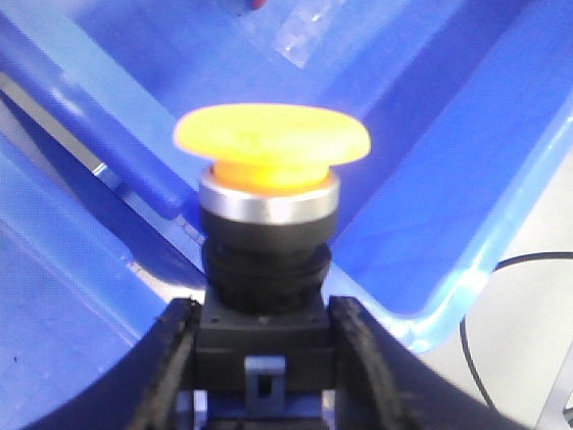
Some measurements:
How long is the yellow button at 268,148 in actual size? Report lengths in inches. 1.5 inches
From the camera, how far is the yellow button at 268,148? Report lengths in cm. 9.2 centimetres
